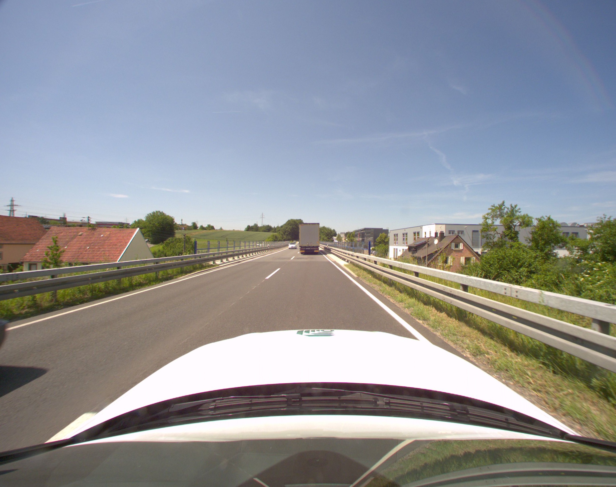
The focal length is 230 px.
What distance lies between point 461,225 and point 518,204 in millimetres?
66696

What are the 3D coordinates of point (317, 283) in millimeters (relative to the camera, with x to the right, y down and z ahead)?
(212, 1562, 8931)

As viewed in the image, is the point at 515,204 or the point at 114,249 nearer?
the point at 515,204

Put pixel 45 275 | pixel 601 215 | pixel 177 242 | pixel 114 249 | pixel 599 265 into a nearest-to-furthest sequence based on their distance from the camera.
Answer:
pixel 45 275 → pixel 599 265 → pixel 601 215 → pixel 114 249 → pixel 177 242

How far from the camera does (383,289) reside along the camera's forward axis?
297 inches

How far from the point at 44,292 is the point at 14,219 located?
70.7 m

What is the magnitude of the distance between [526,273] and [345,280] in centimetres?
1412

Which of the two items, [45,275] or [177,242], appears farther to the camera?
[177,242]

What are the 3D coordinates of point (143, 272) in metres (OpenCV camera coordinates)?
(-6.57, 1.17, 8.95)

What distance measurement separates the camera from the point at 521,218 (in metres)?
17.9

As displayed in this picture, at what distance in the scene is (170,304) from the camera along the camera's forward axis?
592 centimetres

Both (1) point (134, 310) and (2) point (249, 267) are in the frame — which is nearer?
(1) point (134, 310)

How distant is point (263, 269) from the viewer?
13.5 m

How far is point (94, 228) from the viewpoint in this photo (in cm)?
4089

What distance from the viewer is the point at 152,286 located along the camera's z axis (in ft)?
28.3

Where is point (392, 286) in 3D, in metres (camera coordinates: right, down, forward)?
(2.65, 1.44, 7.60)

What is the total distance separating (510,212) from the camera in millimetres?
18751

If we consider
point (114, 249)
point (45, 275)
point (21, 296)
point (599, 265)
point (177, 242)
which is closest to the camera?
point (21, 296)

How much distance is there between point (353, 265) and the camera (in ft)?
47.0

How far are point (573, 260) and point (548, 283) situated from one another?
178 cm

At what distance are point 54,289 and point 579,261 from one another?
21073mm

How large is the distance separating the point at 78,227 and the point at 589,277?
62.7 meters

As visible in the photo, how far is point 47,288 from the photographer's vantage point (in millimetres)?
3192
